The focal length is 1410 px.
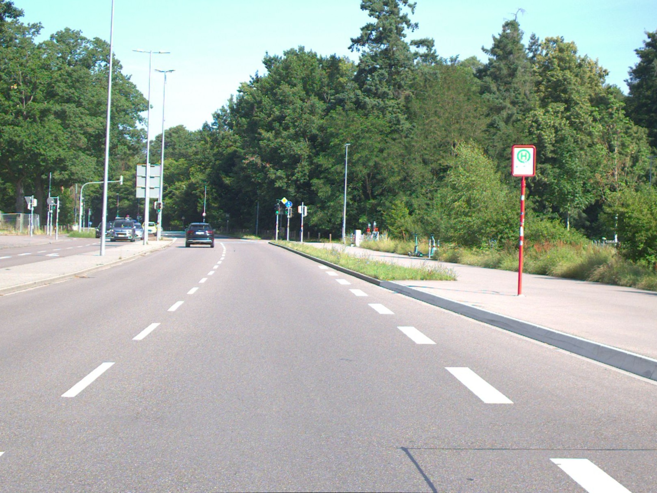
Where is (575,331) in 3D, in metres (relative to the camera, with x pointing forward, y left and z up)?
(18.84, -3.30, -1.13)

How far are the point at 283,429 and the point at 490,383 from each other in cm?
385

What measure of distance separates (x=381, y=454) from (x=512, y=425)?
1962 mm

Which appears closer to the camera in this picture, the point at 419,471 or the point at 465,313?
the point at 419,471

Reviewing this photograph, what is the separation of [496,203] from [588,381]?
51.5m

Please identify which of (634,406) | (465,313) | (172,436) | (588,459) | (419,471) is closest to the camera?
(419,471)

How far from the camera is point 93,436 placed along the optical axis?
404 inches

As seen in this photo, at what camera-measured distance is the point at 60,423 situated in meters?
10.7

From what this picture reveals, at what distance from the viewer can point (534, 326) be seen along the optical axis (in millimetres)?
20203

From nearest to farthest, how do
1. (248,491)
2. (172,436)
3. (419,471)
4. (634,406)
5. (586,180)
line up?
(248,491)
(419,471)
(172,436)
(634,406)
(586,180)

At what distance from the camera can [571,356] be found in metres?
17.1

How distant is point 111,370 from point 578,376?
4.89 metres

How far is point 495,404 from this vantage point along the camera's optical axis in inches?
488

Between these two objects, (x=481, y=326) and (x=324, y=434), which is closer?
(x=324, y=434)

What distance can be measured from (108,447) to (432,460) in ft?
7.24

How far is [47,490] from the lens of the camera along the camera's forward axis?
800 centimetres

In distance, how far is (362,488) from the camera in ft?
27.2

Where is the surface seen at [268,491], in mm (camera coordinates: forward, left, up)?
(8121, 347, -1406)

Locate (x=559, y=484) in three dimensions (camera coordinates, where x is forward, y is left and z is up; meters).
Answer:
(8.54, -1.40, -1.43)

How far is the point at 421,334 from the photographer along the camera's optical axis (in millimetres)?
19960

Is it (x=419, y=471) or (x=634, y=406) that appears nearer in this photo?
(x=419, y=471)

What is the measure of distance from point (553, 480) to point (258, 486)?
1894 mm

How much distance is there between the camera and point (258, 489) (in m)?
8.18
